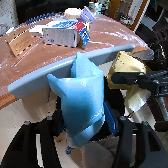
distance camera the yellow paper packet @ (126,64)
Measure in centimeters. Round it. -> roughly 11cm
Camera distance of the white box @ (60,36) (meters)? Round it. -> roughly 0.13m
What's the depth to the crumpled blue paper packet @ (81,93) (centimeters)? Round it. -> roughly 8cm
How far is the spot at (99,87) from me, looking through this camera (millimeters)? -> roughly 89mm
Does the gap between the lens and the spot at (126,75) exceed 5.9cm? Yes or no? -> yes
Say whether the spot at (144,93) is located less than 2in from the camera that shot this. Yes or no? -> no
